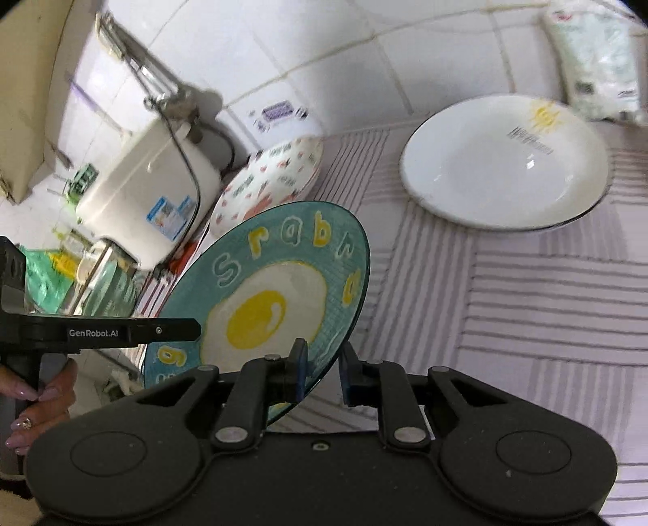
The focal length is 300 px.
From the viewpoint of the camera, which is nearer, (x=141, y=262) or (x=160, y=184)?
(x=160, y=184)

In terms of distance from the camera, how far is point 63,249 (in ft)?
3.816

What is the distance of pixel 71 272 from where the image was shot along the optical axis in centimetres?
119.6

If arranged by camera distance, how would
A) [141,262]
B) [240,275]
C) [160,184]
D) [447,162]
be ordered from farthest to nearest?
[141,262]
[160,184]
[447,162]
[240,275]

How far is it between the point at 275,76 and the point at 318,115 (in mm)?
95

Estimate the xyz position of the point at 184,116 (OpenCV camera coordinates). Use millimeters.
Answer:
(-243, -294, 442)

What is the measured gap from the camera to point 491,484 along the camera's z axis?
38mm

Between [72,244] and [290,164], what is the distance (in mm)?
1492

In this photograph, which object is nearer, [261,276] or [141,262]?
[261,276]

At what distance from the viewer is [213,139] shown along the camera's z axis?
0.533 m

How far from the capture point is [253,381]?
8.1 cm

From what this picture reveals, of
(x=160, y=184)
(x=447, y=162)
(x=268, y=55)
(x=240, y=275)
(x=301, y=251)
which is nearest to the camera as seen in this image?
(x=301, y=251)

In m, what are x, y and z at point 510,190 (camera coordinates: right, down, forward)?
(0.167, -0.080, 0.219)

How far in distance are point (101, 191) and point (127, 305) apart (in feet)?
0.754

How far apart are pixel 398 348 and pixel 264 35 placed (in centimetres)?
43.1

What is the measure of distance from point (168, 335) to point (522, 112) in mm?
389

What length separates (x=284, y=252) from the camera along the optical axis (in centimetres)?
21.6

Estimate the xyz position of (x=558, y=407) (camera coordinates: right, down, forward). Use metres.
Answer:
(0.140, 0.074, 0.125)

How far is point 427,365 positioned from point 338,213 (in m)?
0.116

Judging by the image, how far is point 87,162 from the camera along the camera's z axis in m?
0.828

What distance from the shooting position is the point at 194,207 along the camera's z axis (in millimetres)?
489

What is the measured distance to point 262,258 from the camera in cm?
22.6
